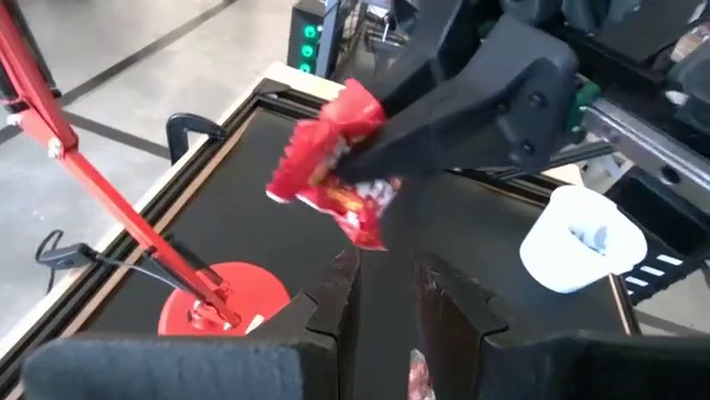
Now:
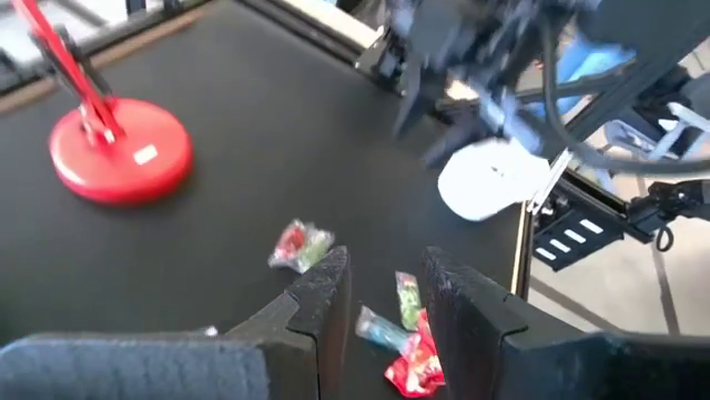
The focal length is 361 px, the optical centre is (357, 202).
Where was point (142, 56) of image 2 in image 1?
[205, 200]
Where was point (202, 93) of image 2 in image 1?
[274, 226]
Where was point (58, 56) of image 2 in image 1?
[170, 262]
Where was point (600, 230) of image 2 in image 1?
[679, 261]
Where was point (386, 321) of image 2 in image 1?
out of view
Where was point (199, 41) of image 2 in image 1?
[251, 166]
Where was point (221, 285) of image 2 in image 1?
out of view
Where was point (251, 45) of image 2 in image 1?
hidden
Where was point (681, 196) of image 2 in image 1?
out of view
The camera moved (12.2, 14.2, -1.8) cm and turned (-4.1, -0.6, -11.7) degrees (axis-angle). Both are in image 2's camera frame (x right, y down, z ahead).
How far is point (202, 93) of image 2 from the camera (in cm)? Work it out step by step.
In image 1: (274, 226)
Lens distortion: small
With the camera's turn undone = (274, 226) rotated by (4.1, 0.6, 11.7) degrees = (277, 183)
Parallax in y = 183 - 93 = 90 px
Pixels from centre = 183 - 202 = -19 px
Depth = (focal length * move down - pixels from centre * move ahead) / parallax = (361 * 14.2 - (-19) * (-1.8)) / 90 = (5126.2 - 34.2) / 90 = 5092 / 90 = 56.6 cm
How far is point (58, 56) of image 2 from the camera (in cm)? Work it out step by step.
In image 1: (170, 262)
Lens distortion: small
With the camera's turn undone = (170, 262) rotated by (4.1, 0.6, 11.7) degrees = (170, 197)
Parallax in y = 197 - 56 = 141 px
Pixels from centre = 197 - 202 = -5 px
Depth = (focal length * move down - pixels from centre * move ahead) / parallax = (361 * 14.2 - (-5) * (-1.8)) / 141 = (5126.2 - 9) / 141 = 5117.2 / 141 = 36.3 cm
